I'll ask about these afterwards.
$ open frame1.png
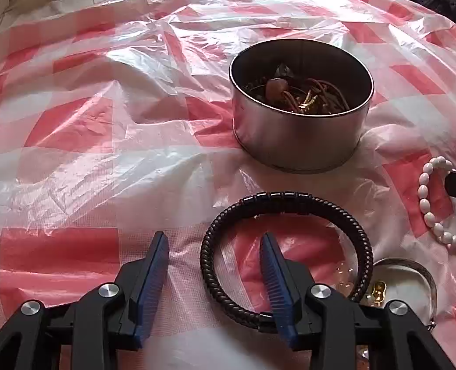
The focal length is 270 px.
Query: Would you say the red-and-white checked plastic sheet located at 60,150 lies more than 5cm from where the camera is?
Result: yes
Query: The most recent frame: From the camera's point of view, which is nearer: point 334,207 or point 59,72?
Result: point 334,207
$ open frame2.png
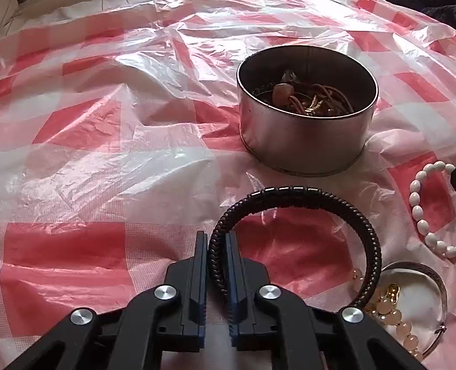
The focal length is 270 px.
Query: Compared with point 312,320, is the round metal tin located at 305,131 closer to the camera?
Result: no
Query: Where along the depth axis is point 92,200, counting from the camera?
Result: 11cm
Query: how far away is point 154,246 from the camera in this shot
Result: 11cm
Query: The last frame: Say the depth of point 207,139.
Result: 18cm
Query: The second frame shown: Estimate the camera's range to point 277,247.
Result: 13cm
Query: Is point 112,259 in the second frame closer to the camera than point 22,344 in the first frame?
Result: no
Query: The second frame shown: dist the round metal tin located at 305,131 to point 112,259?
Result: 12cm
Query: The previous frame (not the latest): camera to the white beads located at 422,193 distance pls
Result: 15cm
